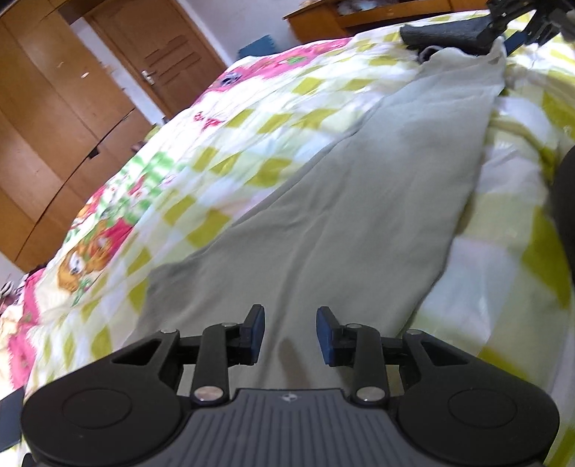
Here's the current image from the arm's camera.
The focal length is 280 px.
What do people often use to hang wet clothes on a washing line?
Clothes pegs
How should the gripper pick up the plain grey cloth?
Pinch an edge or corner and lift gently
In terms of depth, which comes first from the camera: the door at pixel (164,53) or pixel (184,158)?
Pixel (184,158)
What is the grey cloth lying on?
A checked, flowered fabric
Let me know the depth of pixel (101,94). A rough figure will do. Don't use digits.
One hundred fifty-nine centimetres
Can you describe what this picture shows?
A black gripper is over a plain grey cloth spread on a colourful checked and flowered fabric, with another dark gripper at the top right and brown wooden doors in the background.
